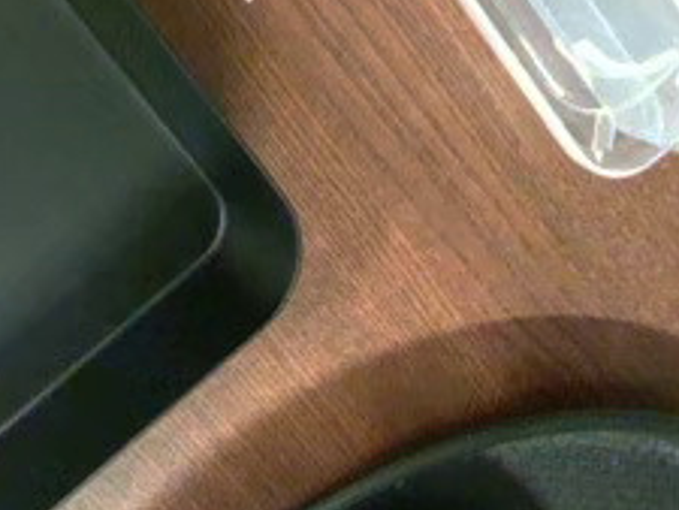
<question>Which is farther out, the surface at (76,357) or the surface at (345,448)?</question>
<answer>surface at (345,448)</answer>
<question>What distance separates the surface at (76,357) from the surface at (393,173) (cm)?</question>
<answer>11.0</answer>
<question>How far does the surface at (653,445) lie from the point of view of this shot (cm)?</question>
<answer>36.3</answer>
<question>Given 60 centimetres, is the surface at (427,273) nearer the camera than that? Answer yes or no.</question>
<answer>yes</answer>
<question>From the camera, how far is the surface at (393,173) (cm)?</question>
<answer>30.8</answer>
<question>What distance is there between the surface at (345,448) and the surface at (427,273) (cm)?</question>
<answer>6.3</answer>
